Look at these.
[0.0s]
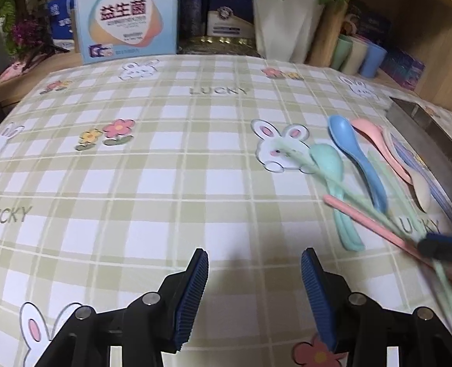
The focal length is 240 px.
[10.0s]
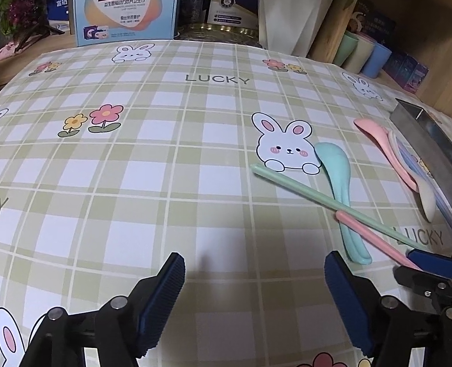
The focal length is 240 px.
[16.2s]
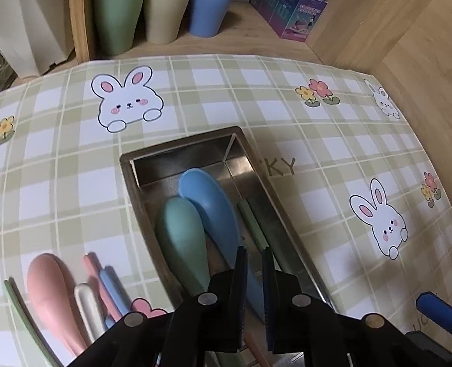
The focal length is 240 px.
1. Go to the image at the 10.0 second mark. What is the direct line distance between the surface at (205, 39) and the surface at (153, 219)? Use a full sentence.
A string stretched from the surface at (205, 39) to the surface at (153, 219) would measure 50.7 centimeters.
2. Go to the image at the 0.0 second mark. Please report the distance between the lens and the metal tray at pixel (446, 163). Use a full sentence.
From where the picture was taken, the metal tray at pixel (446, 163) is about 23.7 centimeters away.
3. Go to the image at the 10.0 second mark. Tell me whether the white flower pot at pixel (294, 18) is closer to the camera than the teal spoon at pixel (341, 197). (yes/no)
no
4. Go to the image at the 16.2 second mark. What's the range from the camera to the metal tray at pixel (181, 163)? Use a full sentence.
From where the picture was taken, the metal tray at pixel (181, 163) is about 19.2 centimeters away.
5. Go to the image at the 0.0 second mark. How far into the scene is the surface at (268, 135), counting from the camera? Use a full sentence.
The surface at (268, 135) appears at a camera distance of 28.4 centimeters.
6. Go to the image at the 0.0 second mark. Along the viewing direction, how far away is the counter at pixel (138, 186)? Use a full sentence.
Judging by eye, the counter at pixel (138, 186) is 22.1 centimeters from the camera.
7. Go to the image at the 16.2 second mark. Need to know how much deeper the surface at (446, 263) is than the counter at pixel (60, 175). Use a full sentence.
Seen from the camera, the surface at (446, 263) lies further off than the counter at pixel (60, 175) by about 5.4 centimeters.
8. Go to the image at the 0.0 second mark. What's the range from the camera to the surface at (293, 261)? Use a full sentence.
The range from the camera to the surface at (293, 261) is 17.9 centimeters.
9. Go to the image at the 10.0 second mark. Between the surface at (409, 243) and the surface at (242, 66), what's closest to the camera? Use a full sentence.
Between the surface at (409, 243) and the surface at (242, 66), the one that comes first in depth is the surface at (409, 243).
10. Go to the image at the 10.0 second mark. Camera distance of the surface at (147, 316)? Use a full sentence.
The z-distance from the camera to the surface at (147, 316) is 7.7 centimeters.
